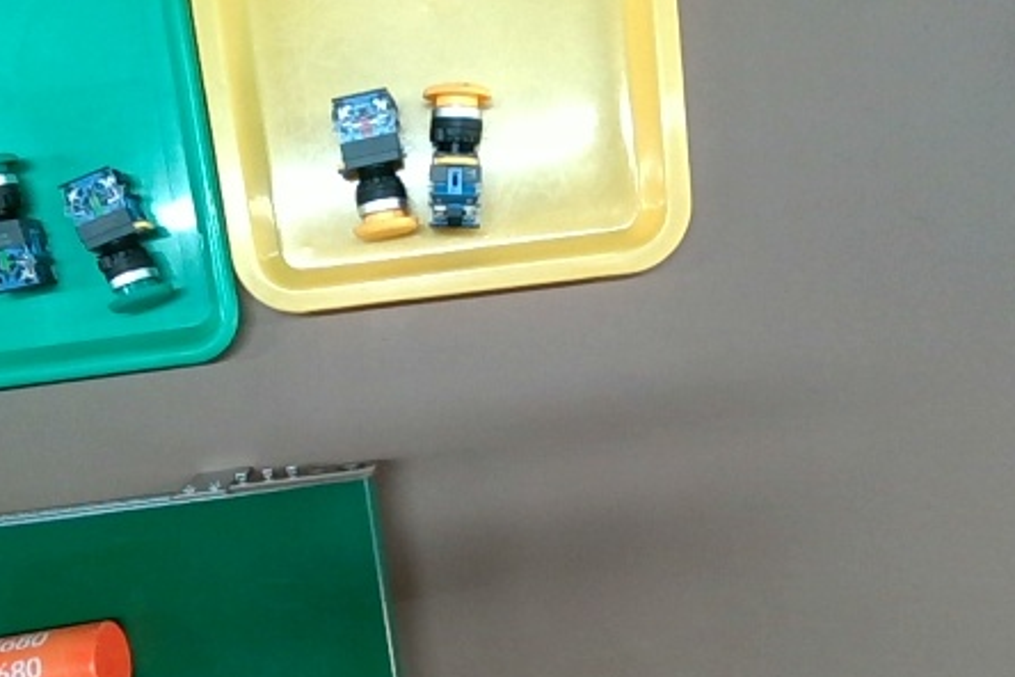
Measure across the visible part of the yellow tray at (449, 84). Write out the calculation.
True span ≈ 26.5 cm
Edges: (208, 102), (680, 67)
Span in the image = √((680 − 208)² + (102 − 67)²) = 473 px
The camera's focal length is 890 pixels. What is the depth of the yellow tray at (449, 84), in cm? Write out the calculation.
Distance = focal length × true span / span in the image = 890 × 26.5 / 473 = 49.9 cm
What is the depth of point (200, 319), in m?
0.54
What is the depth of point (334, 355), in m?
0.55
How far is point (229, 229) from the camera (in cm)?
51.4
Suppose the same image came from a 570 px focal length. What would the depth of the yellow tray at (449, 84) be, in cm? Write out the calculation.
Distance = focal length × true span / span in the image = 570 × 26.5 / 473 = 31.9 cm
